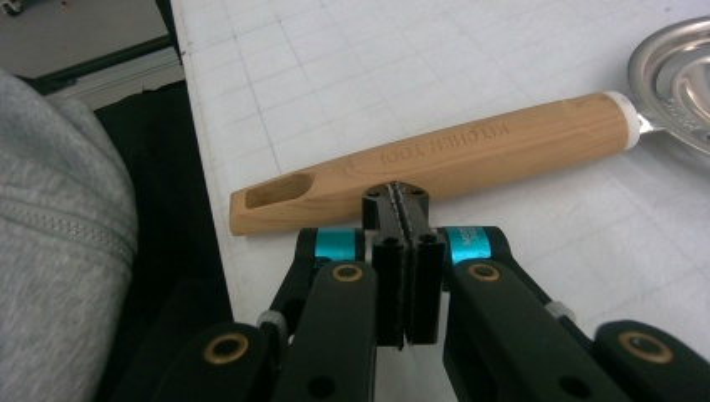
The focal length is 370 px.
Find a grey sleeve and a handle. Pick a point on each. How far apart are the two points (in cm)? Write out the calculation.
Grey sleeve: at (57, 218), depth ≈ 17.6 cm
Handle: at (468, 154), depth ≈ 10.1 cm
Difference across the image ≈ 17.8 cm
Depth difference = 17.6 - 10.1 = 7.5 cm
Straight-line distance = √(difference across the image² + depth difference²) = √(17.8² + 7.5²) = 19.3 cm
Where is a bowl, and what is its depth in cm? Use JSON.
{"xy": [680, 74], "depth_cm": 12.1}
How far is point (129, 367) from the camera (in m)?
0.172
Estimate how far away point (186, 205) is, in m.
0.229
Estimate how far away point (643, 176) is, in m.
0.111
